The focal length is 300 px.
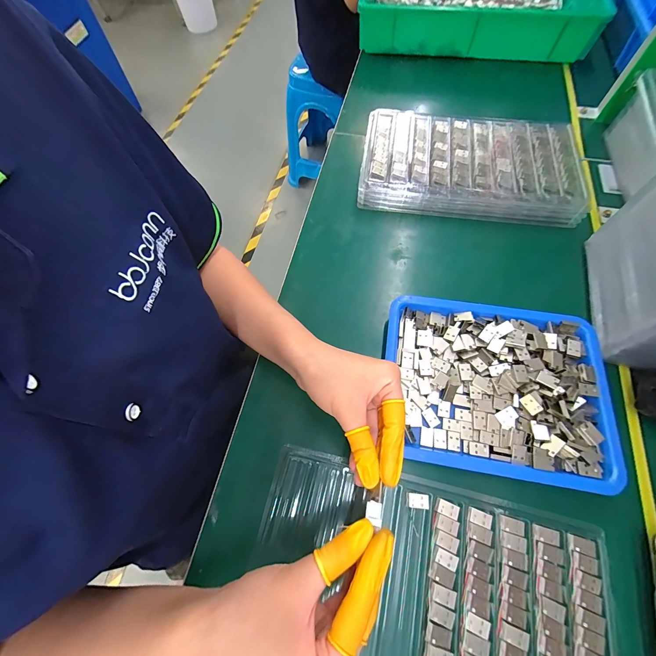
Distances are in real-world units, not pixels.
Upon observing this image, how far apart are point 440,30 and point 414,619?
2.821 feet

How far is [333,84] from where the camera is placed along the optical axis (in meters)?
1.069

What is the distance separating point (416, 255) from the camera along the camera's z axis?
0.401 meters

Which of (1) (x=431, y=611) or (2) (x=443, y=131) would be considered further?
(2) (x=443, y=131)

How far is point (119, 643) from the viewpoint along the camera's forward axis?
0.185 m

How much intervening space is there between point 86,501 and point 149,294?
12.7cm

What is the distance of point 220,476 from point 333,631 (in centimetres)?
17.3

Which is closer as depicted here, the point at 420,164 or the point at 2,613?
the point at 2,613

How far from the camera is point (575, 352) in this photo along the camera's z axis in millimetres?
310

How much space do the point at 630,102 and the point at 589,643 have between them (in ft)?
2.107

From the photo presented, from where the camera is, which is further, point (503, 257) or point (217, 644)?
point (503, 257)

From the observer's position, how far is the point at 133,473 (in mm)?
193

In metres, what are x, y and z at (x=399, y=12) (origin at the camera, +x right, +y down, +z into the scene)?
(0.133, -0.584, 0.557)

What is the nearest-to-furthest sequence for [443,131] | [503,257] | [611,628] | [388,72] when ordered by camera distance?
[611,628] → [503,257] → [443,131] → [388,72]

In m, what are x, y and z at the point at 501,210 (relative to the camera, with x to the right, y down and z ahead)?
(0.232, -0.157, 0.401)

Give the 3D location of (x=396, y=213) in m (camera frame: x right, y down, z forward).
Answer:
(0.099, -0.166, 0.435)

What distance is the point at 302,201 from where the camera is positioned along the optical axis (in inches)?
59.25

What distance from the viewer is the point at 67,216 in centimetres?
16.2

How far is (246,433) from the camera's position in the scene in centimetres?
31.4

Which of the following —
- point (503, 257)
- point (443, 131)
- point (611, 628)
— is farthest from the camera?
point (443, 131)

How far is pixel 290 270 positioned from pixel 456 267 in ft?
0.713

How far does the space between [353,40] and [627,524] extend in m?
1.194

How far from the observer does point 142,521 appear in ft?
0.698
